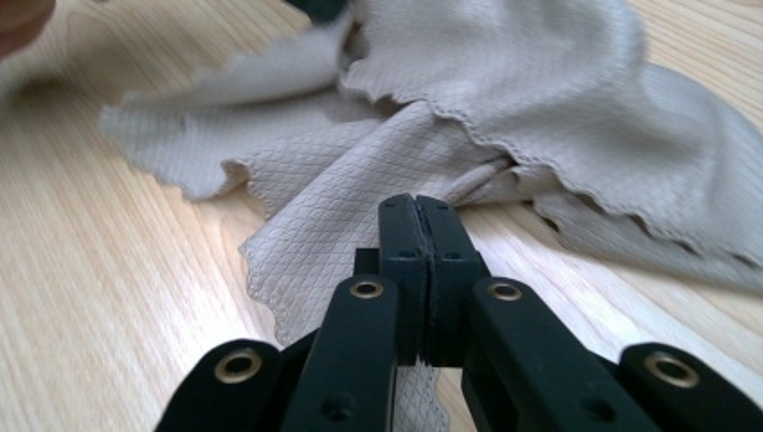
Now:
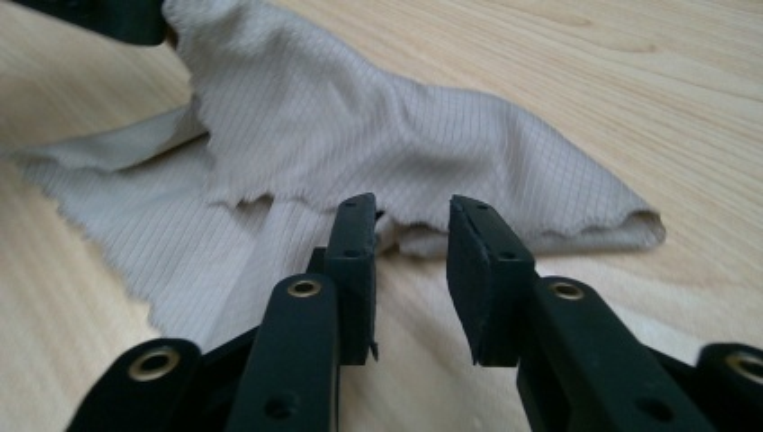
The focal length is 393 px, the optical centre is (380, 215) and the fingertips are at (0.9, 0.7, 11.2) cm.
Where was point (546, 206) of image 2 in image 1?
[737, 224]
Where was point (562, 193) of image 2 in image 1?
[760, 215]
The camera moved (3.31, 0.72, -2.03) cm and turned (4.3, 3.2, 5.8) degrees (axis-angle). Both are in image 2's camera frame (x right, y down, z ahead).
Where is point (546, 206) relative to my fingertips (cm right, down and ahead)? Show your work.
Match in image 1: (737, 224)
Lens distortion: small
Corrected for the turn = (737, 224) rotated by (-4.3, -3.2, -5.8) degrees = (700, 219)
Parallax in x = 700 - 546 = 154 px
Pixels from centre = 700 - 380 = 320 px
Depth = (focal length × move right - pixels from centre × move ahead) / parallax = (393 × 3.31 - 320 × (-2.03)) / 154 = (1300.83 - (-649.6)) / 154 = 1950.43 / 154 = 12.7 cm
Right of the camera = (x - centre x) × depth / focal length = (546 - 380) × 12.7 / 393 = 5.4 cm
Down from the camera = (y - centre y) × depth / focal length = (206 - 215) × 12.7 / 393 = -0.3 cm
From the fingertips = (right, down, depth) - fingertips = (5.4, -0.3, 12.7) - (0.9, 0.7, 11.2) = (4.5, -1.0, 1.5) cm
Between the fingers? no
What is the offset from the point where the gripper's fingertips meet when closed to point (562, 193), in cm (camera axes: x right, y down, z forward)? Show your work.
Match in image 1: (760, 215)
Lens distortion: small
Corrected for the turn = (760, 215) rotated by (-4.3, -3.2, -5.8) degrees = (719, 208)
Parallax in x = 719 - 562 = 157 px
Pixels from centre = 719 - 380 = 339 px
Depth = (focal length × move right - pixels from centre × move ahead) / parallax = (393 × 3.31 - 339 × (-2.03)) / 157 = (1300.83 - (-688.17)) / 157 = 1989 / 157 = 12.7 cm
Right of the camera = (x - centre x) × depth / focal length = (562 - 380) × 12.7 / 393 = 5.9 cm
Down from the camera = (y - centre y) × depth / focal length = (193 - 215) × 12.7 / 393 = -0.7 cm
From the fingertips = (right, down, depth) - fingertips = (5.9, -0.7, 12.7) - (0.9, 0.7, 11.2) = (5.0, -1.4, 1.5) cm
Between the fingers? no
